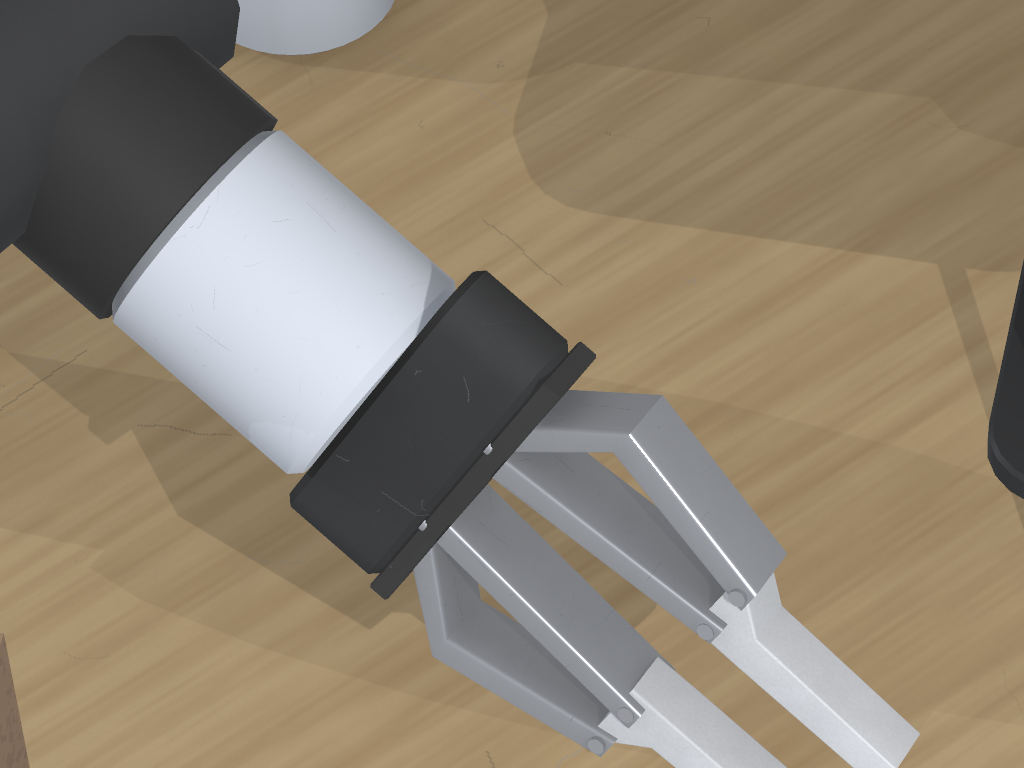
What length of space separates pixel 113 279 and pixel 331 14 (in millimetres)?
447

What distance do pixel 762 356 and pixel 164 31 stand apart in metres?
0.384

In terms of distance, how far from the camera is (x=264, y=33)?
1495mm

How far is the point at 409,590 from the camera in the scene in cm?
134.0

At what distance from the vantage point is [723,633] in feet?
3.473

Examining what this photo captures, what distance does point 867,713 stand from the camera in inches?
41.81

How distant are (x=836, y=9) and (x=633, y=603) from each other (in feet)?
0.932

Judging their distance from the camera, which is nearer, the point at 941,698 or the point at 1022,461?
the point at 1022,461

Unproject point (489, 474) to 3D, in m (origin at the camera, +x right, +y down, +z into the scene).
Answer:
(-0.006, 0.023, 1.064)

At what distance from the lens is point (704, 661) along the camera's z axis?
131.7cm

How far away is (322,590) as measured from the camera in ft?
4.399

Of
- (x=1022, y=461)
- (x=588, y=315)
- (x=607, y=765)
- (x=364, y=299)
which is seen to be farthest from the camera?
(x=588, y=315)

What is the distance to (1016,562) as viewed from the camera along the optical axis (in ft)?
4.396

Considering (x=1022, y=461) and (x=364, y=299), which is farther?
(x=364, y=299)

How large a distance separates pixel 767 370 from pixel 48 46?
0.415 meters

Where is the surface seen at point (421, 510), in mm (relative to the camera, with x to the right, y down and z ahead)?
(-23, 32, 1078)

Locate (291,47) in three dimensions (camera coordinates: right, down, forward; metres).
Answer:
(-0.079, -0.120, 1.498)

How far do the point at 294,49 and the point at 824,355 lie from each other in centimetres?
23.4

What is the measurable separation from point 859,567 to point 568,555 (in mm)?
93

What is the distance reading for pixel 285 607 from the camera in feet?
4.385

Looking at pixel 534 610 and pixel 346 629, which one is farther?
pixel 346 629

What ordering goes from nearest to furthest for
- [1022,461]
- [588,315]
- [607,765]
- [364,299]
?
[1022,461] → [364,299] → [607,765] → [588,315]

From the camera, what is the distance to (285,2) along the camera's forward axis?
1482 mm
